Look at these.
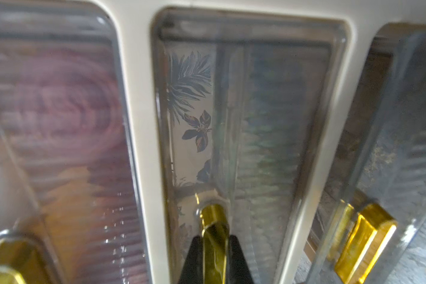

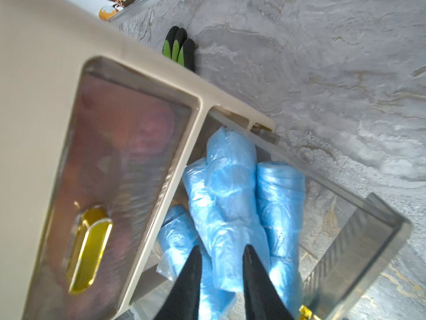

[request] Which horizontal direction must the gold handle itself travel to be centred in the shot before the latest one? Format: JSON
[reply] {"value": "left"}
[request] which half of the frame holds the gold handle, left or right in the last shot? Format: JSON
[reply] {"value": "left"}
